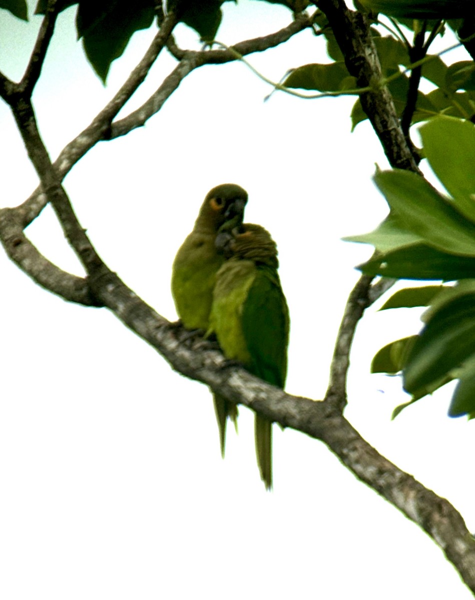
Tell me how long the green parrot at (x=205, y=270) is, end to end. Use centimetres. Answer: Roughly 24.0 cm
Checking: how far is the green parrot at (x=205, y=270) from my camera right now? Use centimetres. Answer: Roughly 102.6 cm
